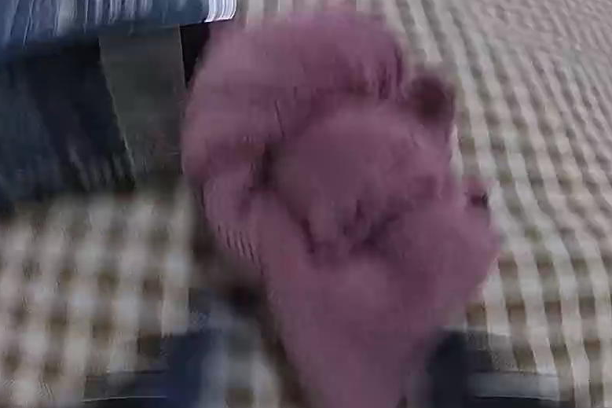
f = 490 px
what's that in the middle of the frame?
crumpled purple knit fabric

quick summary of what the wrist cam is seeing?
A blurry view of a bunched-up purple knit item on a checked surface, with something dark blue and grey at the upper left.

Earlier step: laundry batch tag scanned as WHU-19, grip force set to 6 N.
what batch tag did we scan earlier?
The batch tag scanned was WHU-19.

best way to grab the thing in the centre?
pinch a raised fold and lift gently

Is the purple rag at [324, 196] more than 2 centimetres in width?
yes

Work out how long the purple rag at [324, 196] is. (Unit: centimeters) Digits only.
7.5

